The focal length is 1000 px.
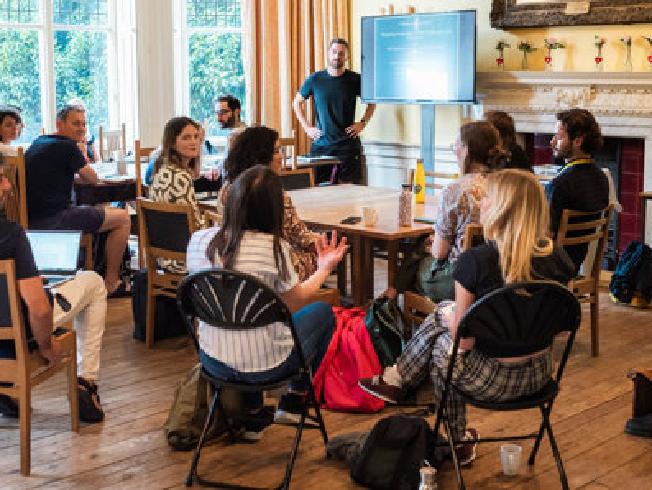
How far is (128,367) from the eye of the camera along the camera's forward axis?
4527 mm

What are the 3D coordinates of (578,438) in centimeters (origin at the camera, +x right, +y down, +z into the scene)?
(93, 71, 365)

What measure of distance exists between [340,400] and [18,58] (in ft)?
14.9

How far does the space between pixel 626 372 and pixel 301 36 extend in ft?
15.6

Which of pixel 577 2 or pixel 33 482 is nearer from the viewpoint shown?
pixel 33 482

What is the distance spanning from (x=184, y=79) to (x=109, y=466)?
17.4 feet

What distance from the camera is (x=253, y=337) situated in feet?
9.98

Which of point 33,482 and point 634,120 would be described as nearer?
point 33,482

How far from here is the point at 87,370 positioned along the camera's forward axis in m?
3.90

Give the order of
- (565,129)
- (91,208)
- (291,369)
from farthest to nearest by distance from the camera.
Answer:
(91,208) > (565,129) > (291,369)

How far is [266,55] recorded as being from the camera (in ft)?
26.8

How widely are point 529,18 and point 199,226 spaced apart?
11.6ft

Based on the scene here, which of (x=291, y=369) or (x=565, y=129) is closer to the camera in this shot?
(x=291, y=369)

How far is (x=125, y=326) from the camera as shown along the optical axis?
5247 mm

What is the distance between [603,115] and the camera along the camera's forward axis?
6705 millimetres

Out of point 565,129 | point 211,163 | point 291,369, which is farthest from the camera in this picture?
point 211,163

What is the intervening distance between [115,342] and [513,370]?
99.3 inches

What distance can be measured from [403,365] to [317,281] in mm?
505

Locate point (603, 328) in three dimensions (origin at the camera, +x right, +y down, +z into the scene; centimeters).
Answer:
(146, 44, 522)

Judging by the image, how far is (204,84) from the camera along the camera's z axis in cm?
837

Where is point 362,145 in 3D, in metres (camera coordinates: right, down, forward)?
(0.31, -0.84, 8.51)

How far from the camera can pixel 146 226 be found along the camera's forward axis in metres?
4.68

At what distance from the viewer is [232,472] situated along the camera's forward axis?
3.35 metres
